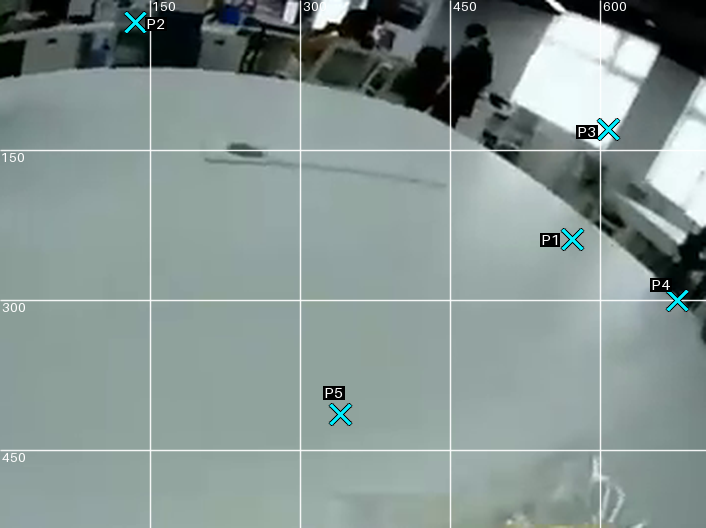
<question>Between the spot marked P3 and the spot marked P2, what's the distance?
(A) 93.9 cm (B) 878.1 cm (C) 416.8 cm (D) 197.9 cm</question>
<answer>C</answer>
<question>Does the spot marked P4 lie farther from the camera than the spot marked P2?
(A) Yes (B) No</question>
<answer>B</answer>
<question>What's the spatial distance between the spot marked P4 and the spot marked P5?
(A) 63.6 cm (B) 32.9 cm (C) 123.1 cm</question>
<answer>A</answer>
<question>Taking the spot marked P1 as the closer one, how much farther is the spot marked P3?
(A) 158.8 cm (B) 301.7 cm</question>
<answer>B</answer>
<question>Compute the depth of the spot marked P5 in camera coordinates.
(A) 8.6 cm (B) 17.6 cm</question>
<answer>B</answer>
